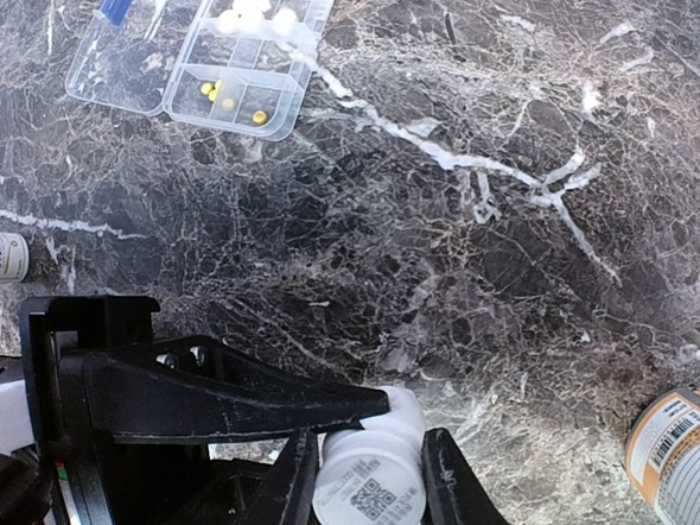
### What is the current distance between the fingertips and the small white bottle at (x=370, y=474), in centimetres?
1.4cm

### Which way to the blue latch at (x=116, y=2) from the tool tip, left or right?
left

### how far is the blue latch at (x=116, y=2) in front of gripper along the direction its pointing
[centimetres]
15.4cm

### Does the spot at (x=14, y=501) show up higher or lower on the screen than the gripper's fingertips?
lower

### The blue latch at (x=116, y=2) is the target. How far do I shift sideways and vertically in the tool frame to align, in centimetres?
left by 14.6cm / up by 13.5cm

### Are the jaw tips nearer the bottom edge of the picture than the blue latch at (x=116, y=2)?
yes

